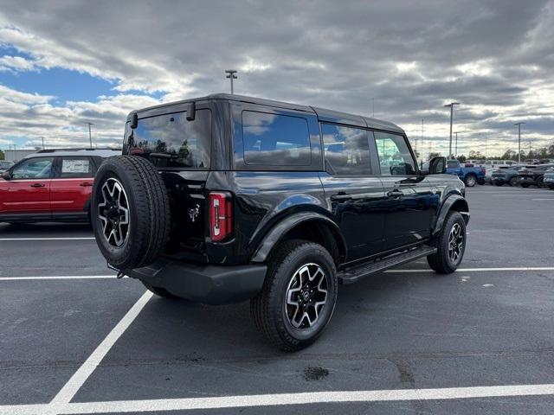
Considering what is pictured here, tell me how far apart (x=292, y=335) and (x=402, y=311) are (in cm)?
153

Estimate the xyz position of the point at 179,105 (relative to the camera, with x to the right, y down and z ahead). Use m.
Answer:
(-0.79, -0.82, 3.36)

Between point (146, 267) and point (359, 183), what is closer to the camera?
point (146, 267)

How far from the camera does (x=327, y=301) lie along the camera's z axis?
3.50 metres

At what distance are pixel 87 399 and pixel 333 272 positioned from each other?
200 cm

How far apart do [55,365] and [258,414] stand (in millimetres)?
1613

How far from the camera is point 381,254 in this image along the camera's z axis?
4367 millimetres

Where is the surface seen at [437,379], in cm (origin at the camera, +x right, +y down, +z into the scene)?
(110, 118, 283)

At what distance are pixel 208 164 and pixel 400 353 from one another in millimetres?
2066

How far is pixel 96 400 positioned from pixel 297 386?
1274 mm

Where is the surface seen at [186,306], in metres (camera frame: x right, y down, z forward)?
(-0.93, 1.02, 4.25)

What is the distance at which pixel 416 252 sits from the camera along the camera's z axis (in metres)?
4.88

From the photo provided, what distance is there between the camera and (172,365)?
120 inches

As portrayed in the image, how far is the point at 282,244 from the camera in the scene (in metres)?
3.26

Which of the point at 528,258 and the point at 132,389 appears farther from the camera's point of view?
the point at 528,258

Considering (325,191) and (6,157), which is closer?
(325,191)

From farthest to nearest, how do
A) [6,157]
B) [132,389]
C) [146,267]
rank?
[6,157]
[146,267]
[132,389]

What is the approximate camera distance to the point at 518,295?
462 cm

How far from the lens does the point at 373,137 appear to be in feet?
14.5

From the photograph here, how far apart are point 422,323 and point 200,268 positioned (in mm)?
2178

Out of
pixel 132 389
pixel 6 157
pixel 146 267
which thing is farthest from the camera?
pixel 6 157

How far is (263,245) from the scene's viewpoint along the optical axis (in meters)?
2.99

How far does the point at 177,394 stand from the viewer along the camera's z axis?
2.65m
